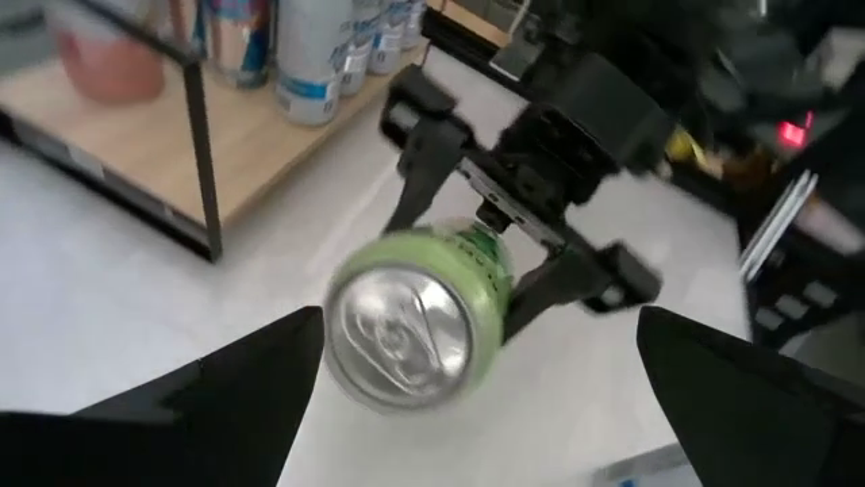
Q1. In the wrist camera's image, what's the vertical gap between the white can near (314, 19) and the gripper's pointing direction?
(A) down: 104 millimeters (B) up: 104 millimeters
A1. (B) up: 104 millimeters

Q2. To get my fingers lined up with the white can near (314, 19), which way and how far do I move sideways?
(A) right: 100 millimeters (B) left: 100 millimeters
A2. (B) left: 100 millimeters

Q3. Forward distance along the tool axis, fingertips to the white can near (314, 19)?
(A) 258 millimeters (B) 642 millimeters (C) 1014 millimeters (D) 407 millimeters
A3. (A) 258 millimeters

